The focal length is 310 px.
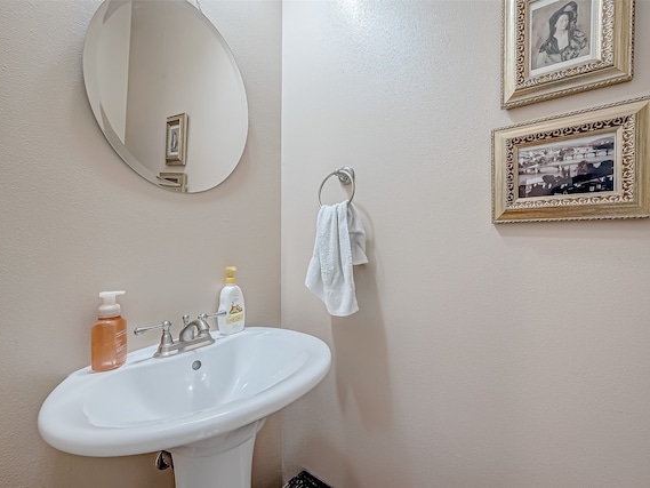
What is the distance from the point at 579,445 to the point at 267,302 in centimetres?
97

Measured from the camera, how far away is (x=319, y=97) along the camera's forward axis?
1.10 m

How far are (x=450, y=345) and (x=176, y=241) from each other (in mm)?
853

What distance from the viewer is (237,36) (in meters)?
1.09

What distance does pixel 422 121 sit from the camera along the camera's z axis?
87 centimetres

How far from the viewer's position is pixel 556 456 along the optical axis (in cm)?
69

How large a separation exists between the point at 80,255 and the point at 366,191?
2.58 ft

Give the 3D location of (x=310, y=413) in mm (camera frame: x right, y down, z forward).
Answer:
(-52, 636, 1159)

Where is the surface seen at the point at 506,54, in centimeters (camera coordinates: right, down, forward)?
(45, -46, 73)

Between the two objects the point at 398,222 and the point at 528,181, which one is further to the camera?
the point at 398,222

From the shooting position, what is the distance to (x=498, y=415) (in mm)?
769

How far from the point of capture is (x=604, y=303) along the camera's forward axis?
25.0 inches

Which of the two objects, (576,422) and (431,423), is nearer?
(576,422)

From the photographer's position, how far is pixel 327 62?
3.55 feet

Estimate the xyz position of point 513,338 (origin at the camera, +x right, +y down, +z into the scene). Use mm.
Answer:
(471, 236, 742)

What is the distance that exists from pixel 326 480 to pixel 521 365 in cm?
84

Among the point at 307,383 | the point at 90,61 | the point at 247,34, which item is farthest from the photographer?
the point at 247,34

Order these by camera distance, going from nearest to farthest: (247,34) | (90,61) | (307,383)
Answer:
(307,383), (90,61), (247,34)

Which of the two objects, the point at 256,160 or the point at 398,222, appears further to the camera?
the point at 256,160

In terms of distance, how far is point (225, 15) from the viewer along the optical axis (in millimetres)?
1056

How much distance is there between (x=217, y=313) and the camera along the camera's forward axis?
99 cm

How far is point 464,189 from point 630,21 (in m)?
0.44

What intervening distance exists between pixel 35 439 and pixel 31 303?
31 centimetres
